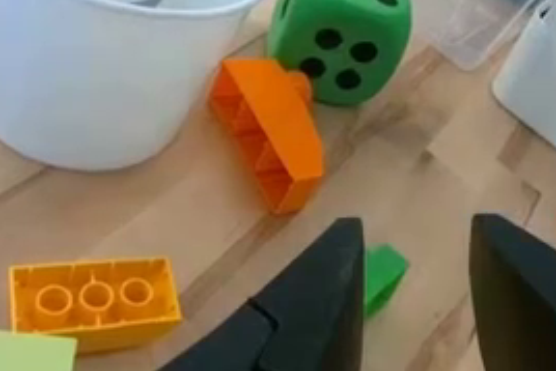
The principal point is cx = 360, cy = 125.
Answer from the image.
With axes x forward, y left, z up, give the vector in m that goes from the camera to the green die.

0.430, 0.014, 0.056

